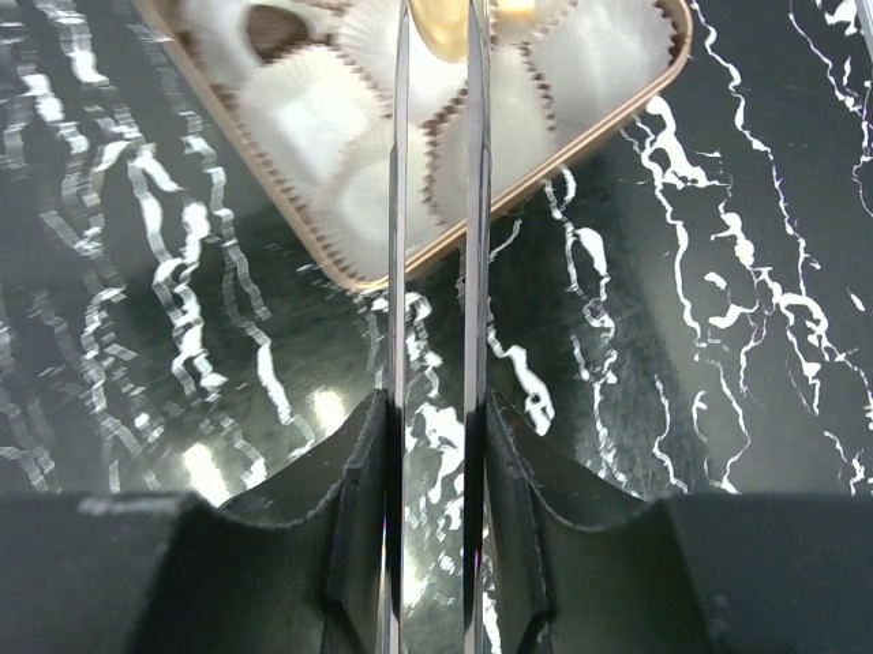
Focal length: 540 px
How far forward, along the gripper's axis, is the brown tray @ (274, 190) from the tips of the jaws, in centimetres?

12.7 centimetres

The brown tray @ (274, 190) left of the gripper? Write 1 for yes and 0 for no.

1

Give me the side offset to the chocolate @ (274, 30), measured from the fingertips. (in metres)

left 0.082 metres

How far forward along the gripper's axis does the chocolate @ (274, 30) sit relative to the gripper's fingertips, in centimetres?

21.0 centimetres

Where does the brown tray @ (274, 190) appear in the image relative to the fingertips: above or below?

above

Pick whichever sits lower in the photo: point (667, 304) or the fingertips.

the fingertips

